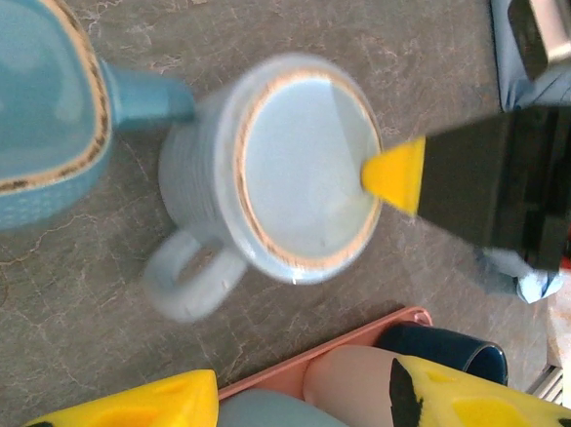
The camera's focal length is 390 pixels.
Q1. A curtain drawn sideways across the camera's view hides the navy mug @ 449,346 sooner than the cream mug @ 346,385. Was it drawn from the left or right?
A1. Right

Q2. Would a hand coming straight in from the left edge of the frame pass the navy mug @ 449,346's horizontal position before reaching the teal dotted mug @ 39,117's?
A2. No

Q3. Splitting the picture with one vertical line so the teal dotted mug @ 39,117 and the cream mug @ 346,385 land on different sides, which side gets the cream mug @ 346,385: left or right?
A3. Right

